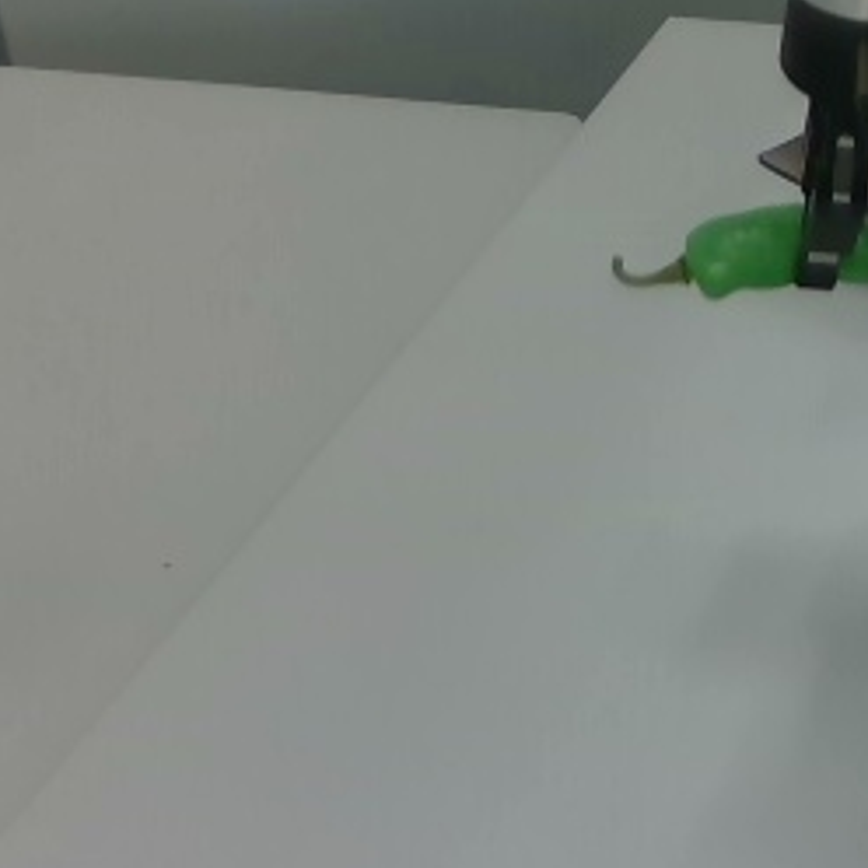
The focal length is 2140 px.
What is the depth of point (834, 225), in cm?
109.3
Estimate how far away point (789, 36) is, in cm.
106.1
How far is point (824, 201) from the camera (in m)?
1.070
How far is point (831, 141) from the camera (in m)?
1.073
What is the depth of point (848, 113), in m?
1.062
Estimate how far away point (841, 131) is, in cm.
107.2
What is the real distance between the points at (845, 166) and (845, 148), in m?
0.010
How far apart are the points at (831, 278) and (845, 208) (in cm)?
8.4
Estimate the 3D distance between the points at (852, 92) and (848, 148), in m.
0.032
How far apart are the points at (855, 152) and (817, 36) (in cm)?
6.5
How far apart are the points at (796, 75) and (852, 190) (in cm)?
6.4
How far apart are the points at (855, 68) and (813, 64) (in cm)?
2.2
